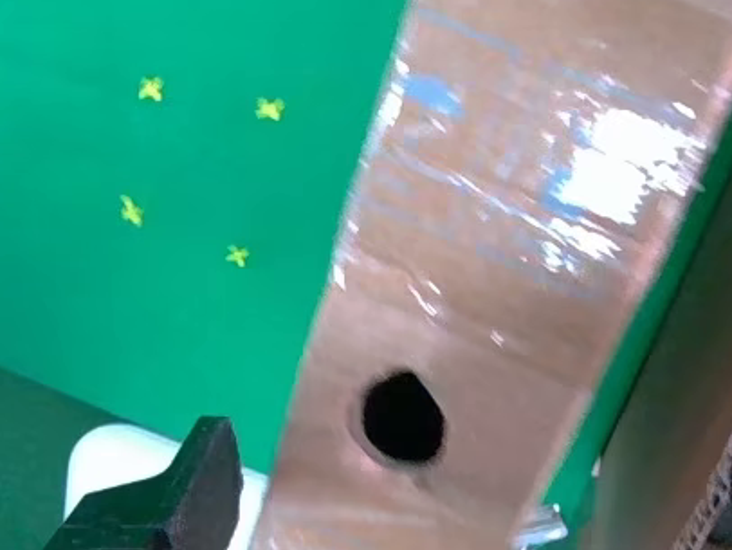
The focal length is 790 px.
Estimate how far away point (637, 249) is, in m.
0.126
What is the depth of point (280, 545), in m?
0.166
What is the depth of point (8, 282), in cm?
43.7
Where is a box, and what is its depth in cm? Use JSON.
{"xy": [577, 51], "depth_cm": 11.7}
